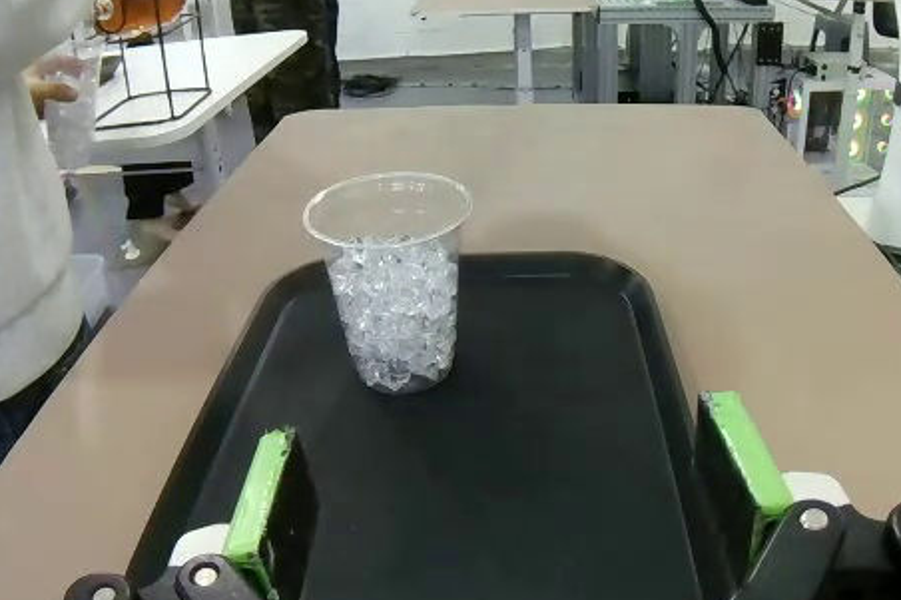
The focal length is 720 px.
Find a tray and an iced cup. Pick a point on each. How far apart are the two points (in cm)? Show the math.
Tray: at (531, 485), depth: about 34.3 cm
Iced cup: at (385, 301), depth: about 37.7 cm
Offset across the image: about 11.7 cm
Depth offset = 37.7 - 34.3 = 3.4 cm
Distance = sqrt(offset across the image^2 + depth offset^2) = sqrt(11.7^2 + 3.4^2) = 12.2 cm
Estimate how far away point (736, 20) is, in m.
2.290
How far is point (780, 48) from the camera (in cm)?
233.1
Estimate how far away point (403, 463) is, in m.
0.358
